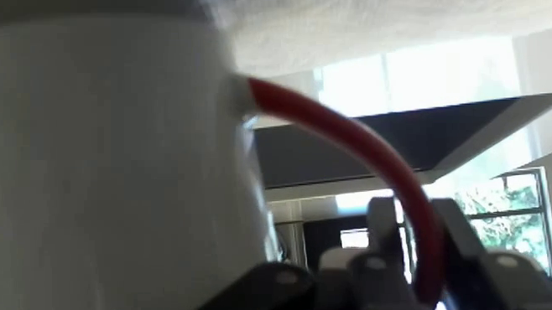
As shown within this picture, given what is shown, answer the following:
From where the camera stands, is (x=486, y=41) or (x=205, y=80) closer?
(x=205, y=80)

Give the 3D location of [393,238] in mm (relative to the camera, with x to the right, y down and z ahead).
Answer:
(27, 19, 139)

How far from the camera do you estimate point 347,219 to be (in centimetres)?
170.7

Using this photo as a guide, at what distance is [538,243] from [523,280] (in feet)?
15.173

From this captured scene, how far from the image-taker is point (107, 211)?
0.124 meters

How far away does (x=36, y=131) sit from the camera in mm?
126

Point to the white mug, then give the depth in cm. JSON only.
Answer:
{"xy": [90, 213], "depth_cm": 12.3}

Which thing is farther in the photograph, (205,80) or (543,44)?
(543,44)

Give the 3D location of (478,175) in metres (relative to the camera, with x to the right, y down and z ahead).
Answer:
(0.247, 0.025, 0.740)

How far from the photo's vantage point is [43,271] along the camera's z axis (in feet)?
0.394

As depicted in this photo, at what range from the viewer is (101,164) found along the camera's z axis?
0.412 ft

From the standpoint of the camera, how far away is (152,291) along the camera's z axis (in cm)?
12.3

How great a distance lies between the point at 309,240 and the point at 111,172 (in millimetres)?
1556

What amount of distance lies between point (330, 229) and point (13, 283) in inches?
63.10

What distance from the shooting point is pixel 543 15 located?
17.9 centimetres

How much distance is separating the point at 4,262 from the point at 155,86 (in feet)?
0.151

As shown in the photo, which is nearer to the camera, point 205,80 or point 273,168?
point 205,80

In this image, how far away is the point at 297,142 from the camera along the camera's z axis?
86.3cm
